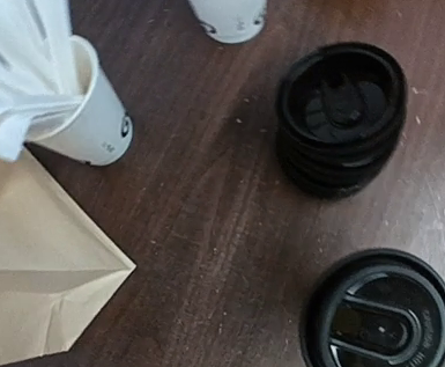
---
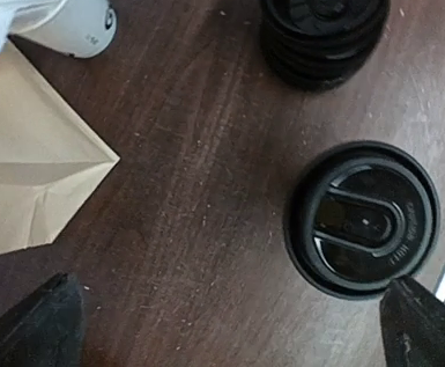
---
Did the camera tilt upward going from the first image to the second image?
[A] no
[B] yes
[A] no

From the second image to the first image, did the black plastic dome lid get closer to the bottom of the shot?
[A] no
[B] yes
[B] yes

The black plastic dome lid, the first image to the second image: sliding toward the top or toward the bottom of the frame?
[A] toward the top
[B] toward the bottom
[A] toward the top

